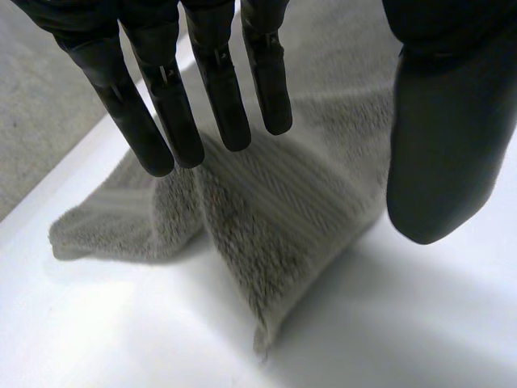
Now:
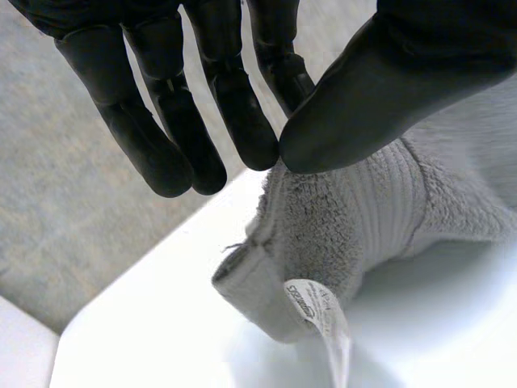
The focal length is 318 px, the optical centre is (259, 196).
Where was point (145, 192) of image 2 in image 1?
out of view
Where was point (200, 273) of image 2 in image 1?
[42, 215]
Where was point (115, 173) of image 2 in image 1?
out of view
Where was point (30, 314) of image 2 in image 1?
out of view
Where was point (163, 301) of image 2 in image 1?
[10, 247]
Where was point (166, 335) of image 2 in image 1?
[8, 268]
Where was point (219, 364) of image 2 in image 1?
[42, 268]
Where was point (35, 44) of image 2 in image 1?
out of view
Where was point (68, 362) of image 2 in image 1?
out of view
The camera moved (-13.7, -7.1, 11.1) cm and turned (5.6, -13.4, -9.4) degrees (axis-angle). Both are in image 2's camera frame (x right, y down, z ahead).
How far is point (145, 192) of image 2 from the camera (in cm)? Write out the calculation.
Match in image 1: out of view, so can't triangulate
Depth by eye ≈ 57.8 cm
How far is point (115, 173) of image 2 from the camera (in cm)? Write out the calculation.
Match in image 1: out of view, so can't triangulate
Depth by eye ≈ 54.9 cm
